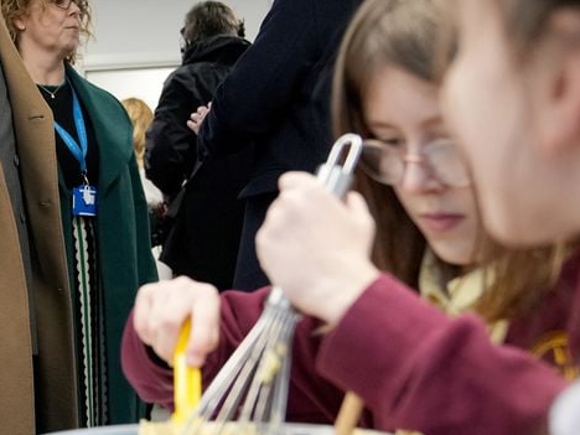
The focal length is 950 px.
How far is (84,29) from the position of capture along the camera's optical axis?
2.18 metres

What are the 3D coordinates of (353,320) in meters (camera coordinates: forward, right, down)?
(0.50, 0.03, 0.05)

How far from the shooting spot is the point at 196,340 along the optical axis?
71 centimetres

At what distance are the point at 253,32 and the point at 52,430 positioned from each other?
3.54 m

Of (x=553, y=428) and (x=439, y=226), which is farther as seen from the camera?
(x=439, y=226)

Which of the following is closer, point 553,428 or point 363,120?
point 553,428

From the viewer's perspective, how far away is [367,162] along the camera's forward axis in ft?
2.70

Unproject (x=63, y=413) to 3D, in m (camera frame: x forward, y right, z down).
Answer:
(1.69, -0.40, 0.35)

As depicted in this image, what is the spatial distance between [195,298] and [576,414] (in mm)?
413

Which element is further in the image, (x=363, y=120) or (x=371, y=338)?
(x=363, y=120)

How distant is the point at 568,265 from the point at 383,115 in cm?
22

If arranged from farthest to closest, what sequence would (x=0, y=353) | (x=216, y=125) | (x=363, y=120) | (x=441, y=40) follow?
(x=216, y=125)
(x=0, y=353)
(x=363, y=120)
(x=441, y=40)

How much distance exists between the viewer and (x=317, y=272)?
0.53 metres

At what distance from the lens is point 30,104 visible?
1661mm

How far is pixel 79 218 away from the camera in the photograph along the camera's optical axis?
202cm

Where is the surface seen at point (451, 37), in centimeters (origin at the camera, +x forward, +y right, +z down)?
(66, 11, -13)

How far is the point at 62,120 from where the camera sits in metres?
2.09

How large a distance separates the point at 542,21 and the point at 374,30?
0.54 m

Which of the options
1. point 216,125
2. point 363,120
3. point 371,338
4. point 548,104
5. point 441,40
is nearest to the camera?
point 548,104

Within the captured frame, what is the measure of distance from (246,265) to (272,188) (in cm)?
17

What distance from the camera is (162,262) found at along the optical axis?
95.8 inches

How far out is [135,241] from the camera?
2.16 m

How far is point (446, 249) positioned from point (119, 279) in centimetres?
132
